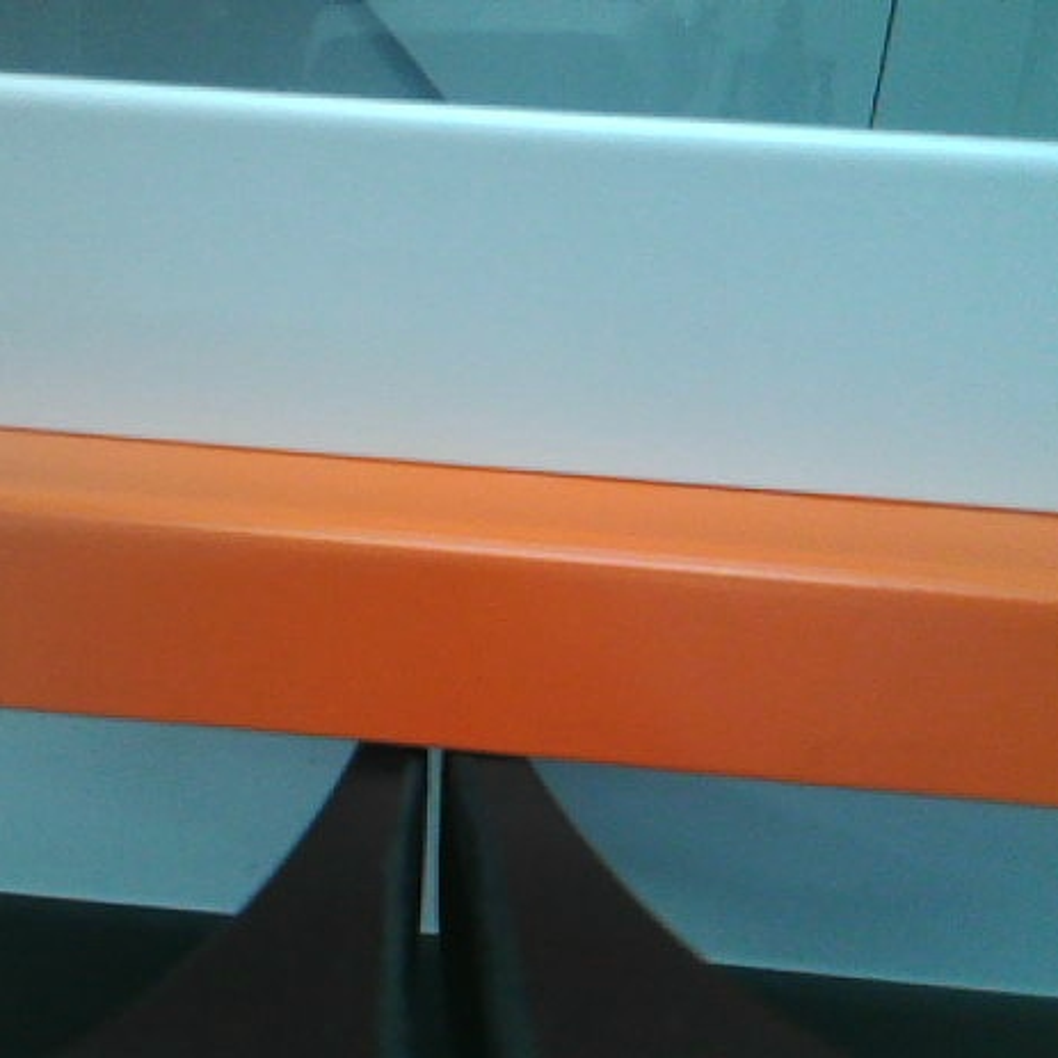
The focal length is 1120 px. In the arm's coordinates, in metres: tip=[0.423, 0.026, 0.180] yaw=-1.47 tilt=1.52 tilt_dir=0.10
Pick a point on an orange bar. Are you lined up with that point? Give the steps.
Orange bar: pixel (435, 620)
Going straight down, the gripper lands at: (440, 796)
Error right in the picture ≈ -0.002 m
Error up in the picture ≈ -0.011 m (measured in the arm's xy plane; from this camera angle, the point appears above the landing spot)
Picture right, in the arm's axes = (cos(yaw), sin(yaw)) = (cos(-1.47), sin(-1.47)) = (0.101, -0.995)
Picture up, in the arm's axes = (-sin(yaw), cos(yaw)) = (0.995, 0.101)
Move = error right × picture right + error up × picture up = -0.002 × (0.101, -0.995) + (-0.011) × (0.995, 0.101) = (-0.011, 0.001) m
Goal = tip + move = (0.423, 0.026) + (-0.011, 0.001) = (0.412, 0.027) m
Distance to move = √((-0.011)² + 0.001²) = 0.011 m
Lined up (within 0.02 m)? 0.011 < 0.02, so yes
